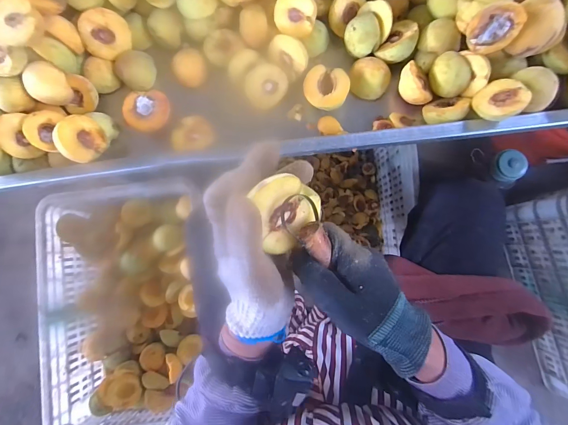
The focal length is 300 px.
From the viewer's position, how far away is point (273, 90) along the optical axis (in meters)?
0.482

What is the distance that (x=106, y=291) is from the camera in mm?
718

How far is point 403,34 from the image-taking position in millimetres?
471

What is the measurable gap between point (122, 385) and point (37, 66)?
65.6 cm

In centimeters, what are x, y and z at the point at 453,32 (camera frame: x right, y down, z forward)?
(25.0, -26.5, 44.6)

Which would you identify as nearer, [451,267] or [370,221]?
[451,267]

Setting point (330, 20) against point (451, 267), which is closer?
point (451, 267)

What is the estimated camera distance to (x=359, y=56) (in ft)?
1.621

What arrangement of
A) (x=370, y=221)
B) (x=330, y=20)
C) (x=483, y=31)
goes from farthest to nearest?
(x=370, y=221)
(x=330, y=20)
(x=483, y=31)

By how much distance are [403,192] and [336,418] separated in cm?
49.1

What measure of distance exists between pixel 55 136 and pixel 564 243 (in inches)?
39.15

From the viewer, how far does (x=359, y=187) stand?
0.891 meters

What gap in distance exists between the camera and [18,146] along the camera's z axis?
0.489 m

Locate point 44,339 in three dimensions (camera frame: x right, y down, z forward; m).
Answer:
(-0.499, 0.264, 0.631)

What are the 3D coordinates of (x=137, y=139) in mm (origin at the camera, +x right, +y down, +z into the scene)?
(-266, -133, 550)

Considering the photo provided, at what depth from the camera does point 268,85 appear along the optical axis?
18.70 inches

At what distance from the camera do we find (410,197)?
631 millimetres

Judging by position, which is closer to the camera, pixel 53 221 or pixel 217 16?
pixel 217 16

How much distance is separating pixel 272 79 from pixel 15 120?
1.353 ft

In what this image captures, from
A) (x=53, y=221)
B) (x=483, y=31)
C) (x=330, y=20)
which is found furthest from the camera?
(x=53, y=221)

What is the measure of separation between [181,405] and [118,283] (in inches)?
20.06

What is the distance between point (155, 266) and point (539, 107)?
0.779m

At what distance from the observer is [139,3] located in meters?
0.516
